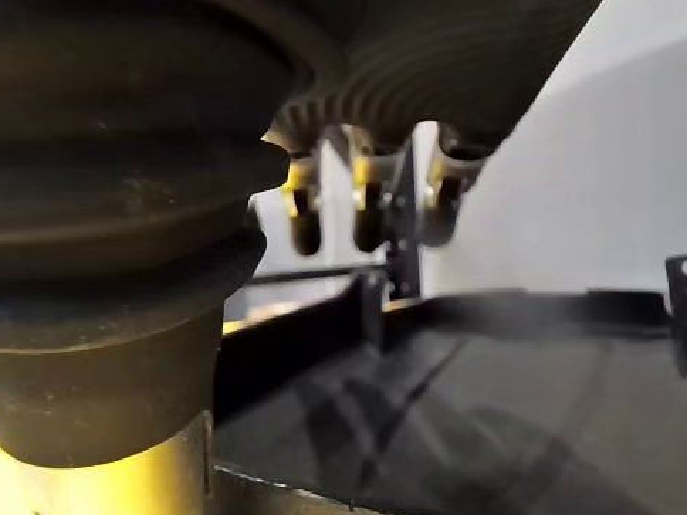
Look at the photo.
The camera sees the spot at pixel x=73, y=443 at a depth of 64 mm.
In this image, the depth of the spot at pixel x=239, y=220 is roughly 68 mm.
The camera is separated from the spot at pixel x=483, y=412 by 172 mm.
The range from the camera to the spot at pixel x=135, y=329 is 53 mm.
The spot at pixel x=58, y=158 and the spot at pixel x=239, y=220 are 27 mm apart.
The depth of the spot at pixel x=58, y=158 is 46 mm.
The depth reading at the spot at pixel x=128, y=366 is 61 mm.
